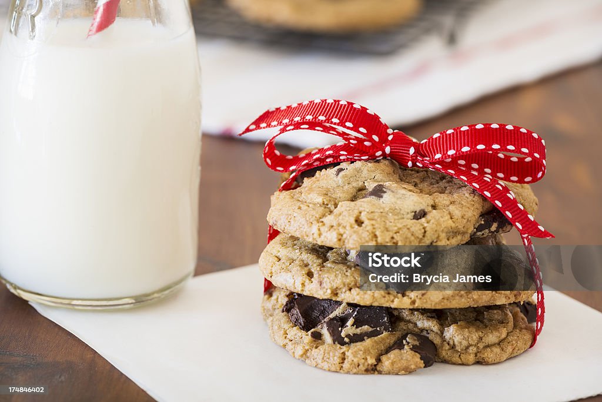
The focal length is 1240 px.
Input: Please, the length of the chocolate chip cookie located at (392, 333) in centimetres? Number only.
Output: 8
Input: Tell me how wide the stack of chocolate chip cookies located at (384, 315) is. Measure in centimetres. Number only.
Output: 8
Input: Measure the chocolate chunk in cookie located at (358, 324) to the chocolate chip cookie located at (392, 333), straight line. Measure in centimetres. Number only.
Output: 1
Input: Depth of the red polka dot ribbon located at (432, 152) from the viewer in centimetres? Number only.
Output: 37
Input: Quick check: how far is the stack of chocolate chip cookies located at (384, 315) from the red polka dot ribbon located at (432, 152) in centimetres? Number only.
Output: 5
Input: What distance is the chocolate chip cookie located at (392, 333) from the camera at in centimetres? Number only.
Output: 36
